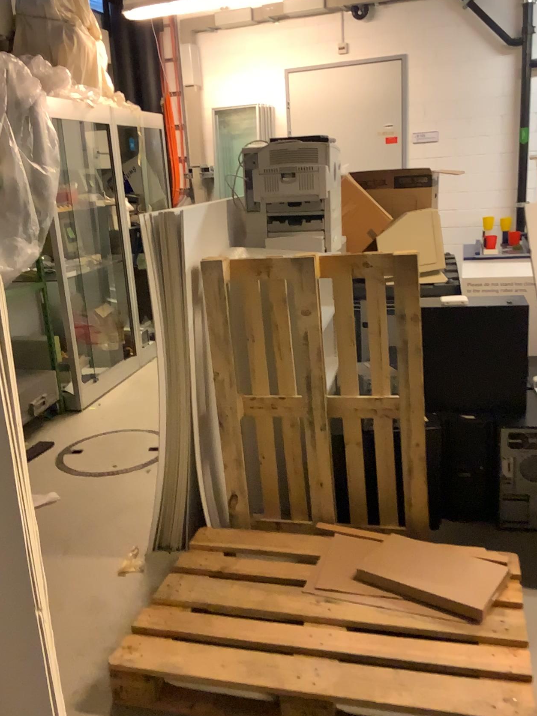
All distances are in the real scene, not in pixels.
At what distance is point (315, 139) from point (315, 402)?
119 centimetres

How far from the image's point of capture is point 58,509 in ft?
10.8

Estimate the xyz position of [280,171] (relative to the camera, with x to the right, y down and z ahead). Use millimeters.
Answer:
(50, -801, 2908)

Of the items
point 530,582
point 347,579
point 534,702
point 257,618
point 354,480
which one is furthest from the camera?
point 354,480

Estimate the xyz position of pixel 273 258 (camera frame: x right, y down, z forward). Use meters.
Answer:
(0.02, -0.39, 2.63)

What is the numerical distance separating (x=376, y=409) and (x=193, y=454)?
2.54 ft

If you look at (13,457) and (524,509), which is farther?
(524,509)

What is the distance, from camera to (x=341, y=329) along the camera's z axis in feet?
8.27

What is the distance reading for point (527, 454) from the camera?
275 cm

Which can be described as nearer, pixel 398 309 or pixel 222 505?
pixel 398 309

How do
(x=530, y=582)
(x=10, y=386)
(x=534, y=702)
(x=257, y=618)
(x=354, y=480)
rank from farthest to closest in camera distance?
(x=354, y=480) > (x=530, y=582) > (x=257, y=618) > (x=534, y=702) > (x=10, y=386)

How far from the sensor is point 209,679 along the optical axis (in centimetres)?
194

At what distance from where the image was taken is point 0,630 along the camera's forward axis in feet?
4.19

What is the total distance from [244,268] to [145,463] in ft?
4.90

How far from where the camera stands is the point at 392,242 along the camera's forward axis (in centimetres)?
382

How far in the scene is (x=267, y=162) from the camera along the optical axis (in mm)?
2926

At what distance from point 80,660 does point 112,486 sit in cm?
124

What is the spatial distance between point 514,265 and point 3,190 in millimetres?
2931

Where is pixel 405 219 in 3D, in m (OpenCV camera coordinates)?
(0.78, -0.78, 3.84)

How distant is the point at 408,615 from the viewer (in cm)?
213

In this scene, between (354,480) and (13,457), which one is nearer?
(13,457)

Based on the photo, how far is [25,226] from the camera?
403 cm

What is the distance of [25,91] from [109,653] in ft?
10.3
